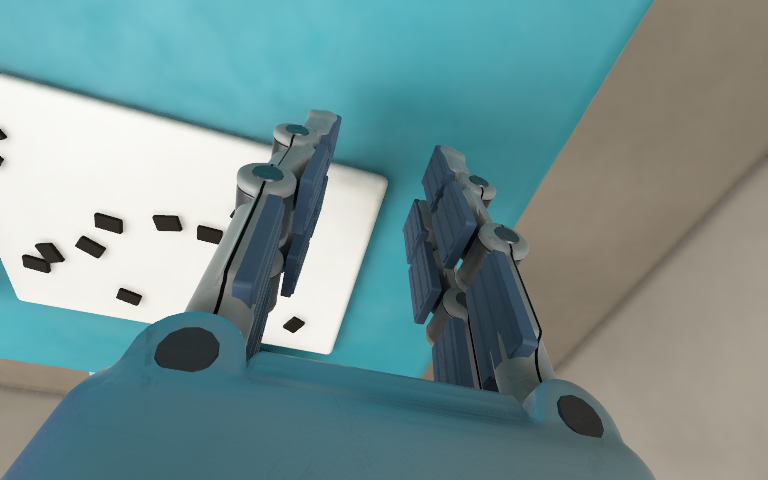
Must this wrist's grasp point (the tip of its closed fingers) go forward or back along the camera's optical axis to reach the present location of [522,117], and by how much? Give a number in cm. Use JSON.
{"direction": "forward", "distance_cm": 3.1}

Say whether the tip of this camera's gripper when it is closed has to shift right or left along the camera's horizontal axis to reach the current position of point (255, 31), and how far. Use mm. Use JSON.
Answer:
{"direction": "left", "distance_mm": 52}

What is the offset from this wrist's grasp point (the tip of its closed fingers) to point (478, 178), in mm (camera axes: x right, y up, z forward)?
(39, 6, -16)

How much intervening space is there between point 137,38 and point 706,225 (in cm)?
146.2

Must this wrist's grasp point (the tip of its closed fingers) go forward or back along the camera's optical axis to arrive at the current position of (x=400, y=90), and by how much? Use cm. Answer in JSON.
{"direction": "forward", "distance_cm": 2.3}

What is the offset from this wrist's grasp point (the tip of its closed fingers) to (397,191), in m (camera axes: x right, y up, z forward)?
(0.012, 0.011, 0.055)

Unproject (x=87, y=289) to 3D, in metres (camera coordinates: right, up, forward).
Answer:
(-0.198, -0.033, 0.237)

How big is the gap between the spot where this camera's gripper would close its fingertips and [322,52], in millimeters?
74

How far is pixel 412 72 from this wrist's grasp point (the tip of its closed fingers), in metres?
0.067

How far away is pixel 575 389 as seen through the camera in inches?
2.51

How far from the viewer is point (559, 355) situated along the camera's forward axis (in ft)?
5.008

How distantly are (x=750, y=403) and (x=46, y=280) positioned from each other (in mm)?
1386

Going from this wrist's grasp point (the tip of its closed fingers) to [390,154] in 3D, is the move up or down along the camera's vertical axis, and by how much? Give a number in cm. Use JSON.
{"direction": "up", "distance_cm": 2.9}

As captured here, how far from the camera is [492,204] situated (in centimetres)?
20.8

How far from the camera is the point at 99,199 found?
0.645 feet

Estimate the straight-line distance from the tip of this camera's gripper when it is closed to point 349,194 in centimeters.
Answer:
5.0

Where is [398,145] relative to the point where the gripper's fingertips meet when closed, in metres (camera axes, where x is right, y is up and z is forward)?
(0.012, 0.033, 0.039)

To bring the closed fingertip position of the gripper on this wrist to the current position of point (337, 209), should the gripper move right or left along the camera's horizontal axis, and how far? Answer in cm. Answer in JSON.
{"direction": "left", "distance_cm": 2.2}

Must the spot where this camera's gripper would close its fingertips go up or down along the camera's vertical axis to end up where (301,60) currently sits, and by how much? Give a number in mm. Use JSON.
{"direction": "up", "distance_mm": 66}

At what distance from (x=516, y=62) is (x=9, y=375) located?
2.373m
